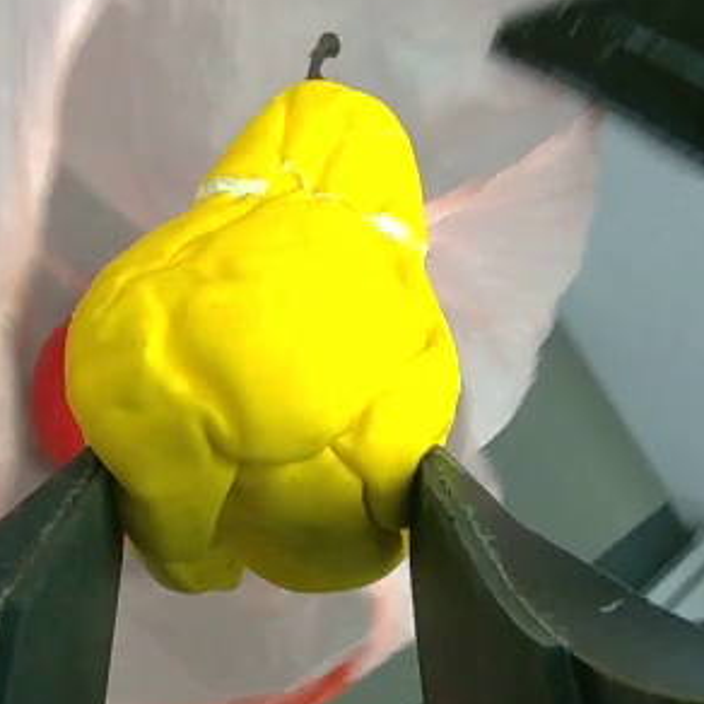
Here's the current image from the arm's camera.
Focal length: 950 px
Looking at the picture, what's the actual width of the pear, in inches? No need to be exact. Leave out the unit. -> 2
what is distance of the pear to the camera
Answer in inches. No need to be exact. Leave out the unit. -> 5
